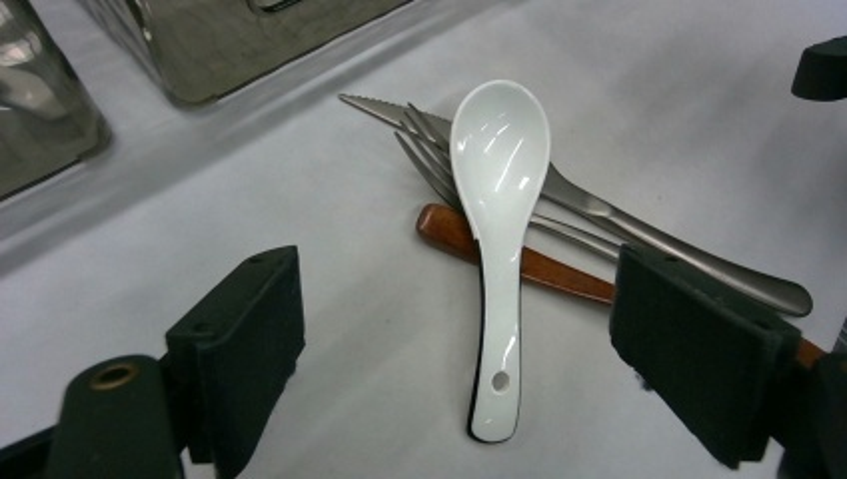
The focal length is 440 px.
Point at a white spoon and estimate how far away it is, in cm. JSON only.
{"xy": [502, 130], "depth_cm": 17.4}
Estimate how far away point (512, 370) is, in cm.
14.4
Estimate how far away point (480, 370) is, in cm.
14.2
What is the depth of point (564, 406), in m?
0.157
